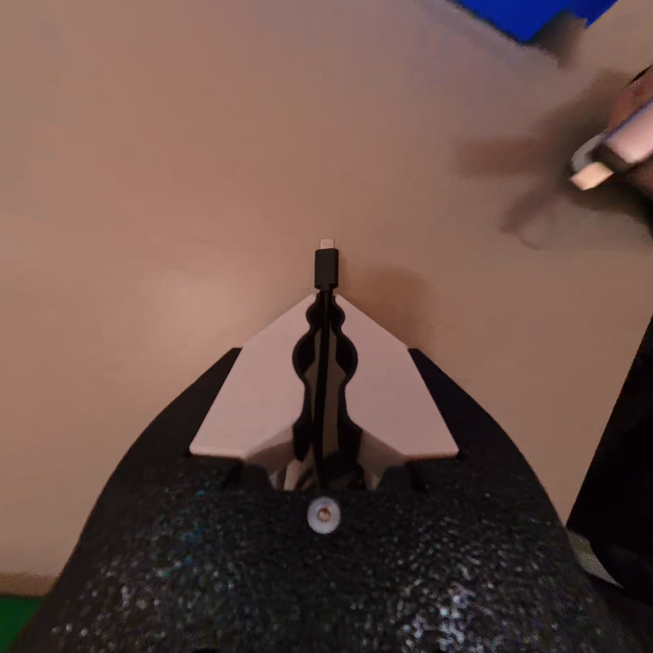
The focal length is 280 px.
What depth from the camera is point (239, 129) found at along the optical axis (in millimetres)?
165

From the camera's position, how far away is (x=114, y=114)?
0.514 feet

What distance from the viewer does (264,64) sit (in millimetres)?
163

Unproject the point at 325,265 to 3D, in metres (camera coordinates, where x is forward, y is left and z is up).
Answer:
(0.138, 0.000, 0.031)

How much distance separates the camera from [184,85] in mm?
159

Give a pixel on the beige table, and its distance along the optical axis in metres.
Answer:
(176, 158), 0.162 metres

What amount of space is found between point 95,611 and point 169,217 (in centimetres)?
17.5

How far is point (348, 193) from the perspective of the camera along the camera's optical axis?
17.5 cm

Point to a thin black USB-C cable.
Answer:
(322,381)

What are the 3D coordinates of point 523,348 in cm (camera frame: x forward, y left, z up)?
(19.6, -14.0, -1.6)

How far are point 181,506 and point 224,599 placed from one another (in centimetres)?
2.0

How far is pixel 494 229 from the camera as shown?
187mm

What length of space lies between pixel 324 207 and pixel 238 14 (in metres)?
0.118

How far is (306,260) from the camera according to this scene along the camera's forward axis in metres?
0.175

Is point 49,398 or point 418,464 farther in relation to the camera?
point 49,398

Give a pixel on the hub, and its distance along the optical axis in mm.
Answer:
(594, 174), 101 mm

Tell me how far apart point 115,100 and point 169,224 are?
0.239 ft

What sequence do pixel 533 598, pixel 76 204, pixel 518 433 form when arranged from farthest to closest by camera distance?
pixel 518 433
pixel 76 204
pixel 533 598

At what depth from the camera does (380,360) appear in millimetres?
92

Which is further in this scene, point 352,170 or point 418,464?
point 352,170
